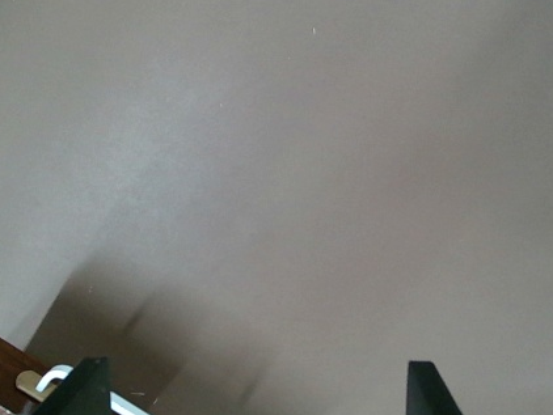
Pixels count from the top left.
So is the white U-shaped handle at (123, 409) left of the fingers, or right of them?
left
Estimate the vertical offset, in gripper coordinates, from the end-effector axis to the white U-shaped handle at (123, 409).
193 millimetres down
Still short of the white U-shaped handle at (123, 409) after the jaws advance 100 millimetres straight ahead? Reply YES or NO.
YES
